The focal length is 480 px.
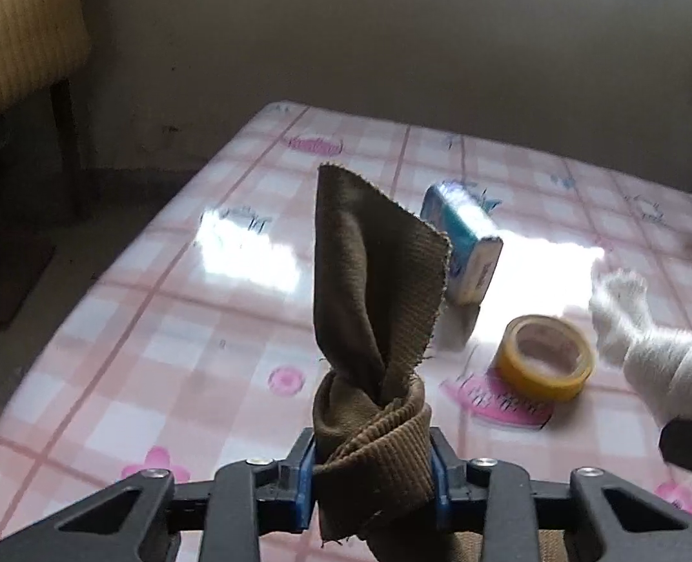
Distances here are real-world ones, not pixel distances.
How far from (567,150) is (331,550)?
3.935 ft

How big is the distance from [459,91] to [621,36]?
0.443 meters

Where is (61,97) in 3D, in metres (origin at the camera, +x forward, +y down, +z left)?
(0.949, -0.458, 0.685)

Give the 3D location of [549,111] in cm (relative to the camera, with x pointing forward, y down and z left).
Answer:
(106.9, -43.2, -49.7)

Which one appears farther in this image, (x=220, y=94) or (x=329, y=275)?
(x=220, y=94)

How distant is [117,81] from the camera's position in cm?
107.4

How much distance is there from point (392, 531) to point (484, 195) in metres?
0.386

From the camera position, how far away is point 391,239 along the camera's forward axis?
0.151m

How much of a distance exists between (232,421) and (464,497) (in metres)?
0.163

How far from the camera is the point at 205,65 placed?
105.8cm

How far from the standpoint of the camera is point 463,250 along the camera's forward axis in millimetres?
300

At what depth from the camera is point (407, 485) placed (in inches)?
4.34

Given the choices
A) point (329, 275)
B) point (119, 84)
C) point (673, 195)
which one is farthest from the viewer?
point (119, 84)

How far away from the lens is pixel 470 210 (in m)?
0.317

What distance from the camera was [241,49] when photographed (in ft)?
3.389

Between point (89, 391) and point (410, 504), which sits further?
point (89, 391)

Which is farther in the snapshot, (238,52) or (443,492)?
(238,52)

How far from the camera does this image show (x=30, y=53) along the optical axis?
0.701 meters

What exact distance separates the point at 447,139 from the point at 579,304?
0.300 m

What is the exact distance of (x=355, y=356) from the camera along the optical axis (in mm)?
143

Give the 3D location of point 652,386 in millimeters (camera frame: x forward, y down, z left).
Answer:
(172, 42, -131)

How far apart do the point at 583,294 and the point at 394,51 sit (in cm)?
87.4

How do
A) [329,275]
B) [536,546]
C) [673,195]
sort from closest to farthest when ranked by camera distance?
[536,546], [329,275], [673,195]
